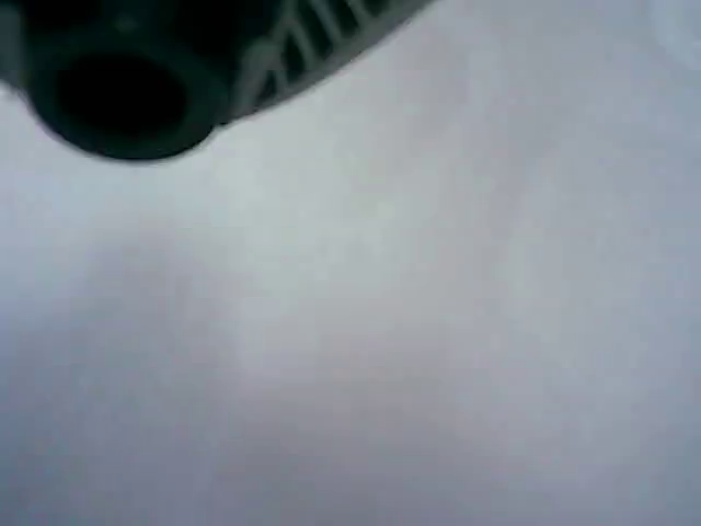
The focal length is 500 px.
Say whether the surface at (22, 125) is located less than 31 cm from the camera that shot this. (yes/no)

Yes.

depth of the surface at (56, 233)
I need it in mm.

179 mm.

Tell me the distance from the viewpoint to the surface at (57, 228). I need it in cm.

17.9 cm.

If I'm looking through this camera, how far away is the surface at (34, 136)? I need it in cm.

16.5 cm.

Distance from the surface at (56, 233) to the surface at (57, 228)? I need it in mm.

2 mm.

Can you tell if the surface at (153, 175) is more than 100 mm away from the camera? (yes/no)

Yes.

